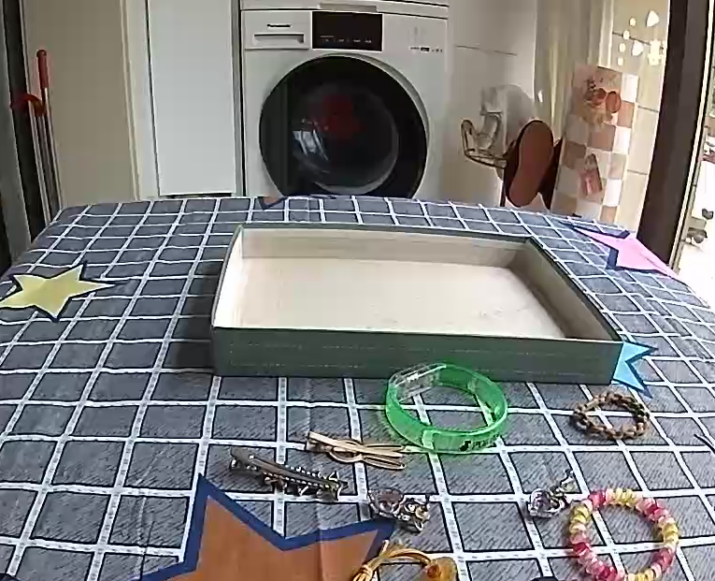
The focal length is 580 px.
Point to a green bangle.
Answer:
(446, 407)

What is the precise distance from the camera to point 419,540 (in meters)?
0.255

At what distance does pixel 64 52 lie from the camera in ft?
3.845

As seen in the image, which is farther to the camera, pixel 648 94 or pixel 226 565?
pixel 648 94

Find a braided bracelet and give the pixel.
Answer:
(611, 414)

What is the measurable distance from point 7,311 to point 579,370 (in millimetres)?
469

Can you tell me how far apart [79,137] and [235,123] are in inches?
19.67

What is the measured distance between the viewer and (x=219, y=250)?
57.4 centimetres

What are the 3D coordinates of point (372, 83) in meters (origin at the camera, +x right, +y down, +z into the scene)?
(0.053, -0.552, 1.473)

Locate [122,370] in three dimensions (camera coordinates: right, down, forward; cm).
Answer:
(-15.9, 5.2, 36.8)

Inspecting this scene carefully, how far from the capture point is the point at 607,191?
51.05 inches

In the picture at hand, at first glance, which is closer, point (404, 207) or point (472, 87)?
point (404, 207)

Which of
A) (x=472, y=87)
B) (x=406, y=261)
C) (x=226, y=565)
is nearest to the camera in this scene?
(x=226, y=565)

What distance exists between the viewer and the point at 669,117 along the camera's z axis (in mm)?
1285

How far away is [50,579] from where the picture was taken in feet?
0.686

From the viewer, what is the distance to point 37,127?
3.884ft

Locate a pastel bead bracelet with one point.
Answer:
[623,538]

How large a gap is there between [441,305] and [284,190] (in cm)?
126.4

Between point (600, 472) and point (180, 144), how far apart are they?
62.29 inches

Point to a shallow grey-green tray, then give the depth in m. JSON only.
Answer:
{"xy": [412, 353], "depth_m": 0.371}

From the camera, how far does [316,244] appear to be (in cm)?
55.3
